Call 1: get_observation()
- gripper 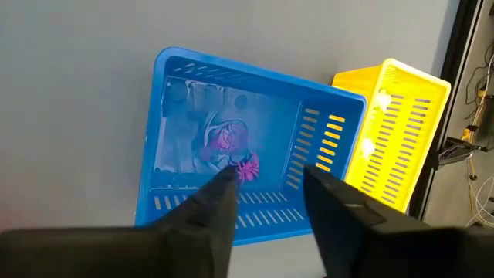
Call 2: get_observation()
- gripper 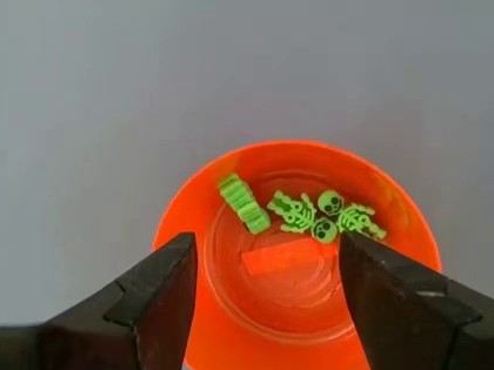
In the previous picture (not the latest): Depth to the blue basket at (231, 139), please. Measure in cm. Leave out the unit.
20.5
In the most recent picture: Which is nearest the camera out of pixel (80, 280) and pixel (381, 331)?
pixel (381, 331)
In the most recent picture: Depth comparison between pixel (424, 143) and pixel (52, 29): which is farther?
pixel (52, 29)
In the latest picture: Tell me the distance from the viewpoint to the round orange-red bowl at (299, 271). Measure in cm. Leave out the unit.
19.8
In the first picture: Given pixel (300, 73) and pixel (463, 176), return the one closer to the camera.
pixel (300, 73)
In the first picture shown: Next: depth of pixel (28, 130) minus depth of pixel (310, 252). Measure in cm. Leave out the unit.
-15.7
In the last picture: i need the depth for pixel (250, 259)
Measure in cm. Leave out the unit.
20.1
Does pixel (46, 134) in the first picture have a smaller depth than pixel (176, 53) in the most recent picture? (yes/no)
Yes
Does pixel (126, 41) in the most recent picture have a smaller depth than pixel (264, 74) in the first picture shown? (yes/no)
No
